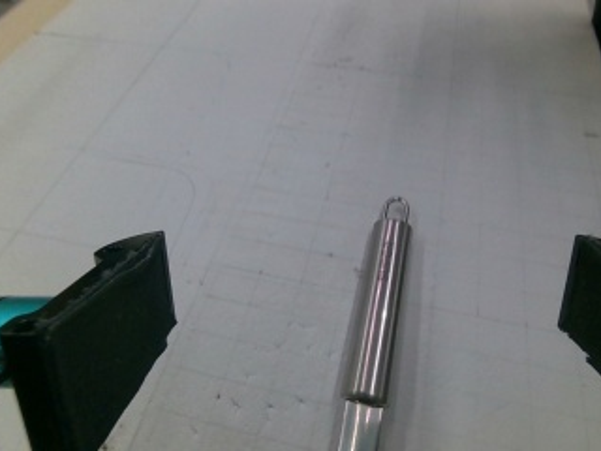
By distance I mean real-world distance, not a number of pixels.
As the crow flies, the spot at [538, 309] to the spot at [64, 264] is 26.4cm.
In camera coordinates, the spot at [434, 264] has a depth of 22.4cm.
The 3D distance between the spot at [316, 25] and the spot at [156, 344] comes to 36.3cm.
Straight-line distance, the spot at [434, 264] to the spot at [277, 423]: 11.7cm.
Of the pair the spot at [156, 344] and the spot at [538, 309], the one farther out is the spot at [538, 309].
The camera's distance to the spot at [316, 25] comes out to 37.5cm.
The distance from the camera to the spot at [64, 264] is 24.2cm.
